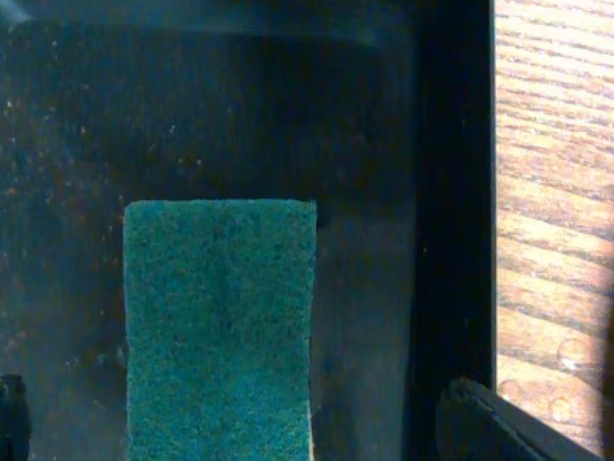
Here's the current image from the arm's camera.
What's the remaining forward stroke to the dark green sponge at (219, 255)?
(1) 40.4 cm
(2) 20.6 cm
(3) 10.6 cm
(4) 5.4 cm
(4)
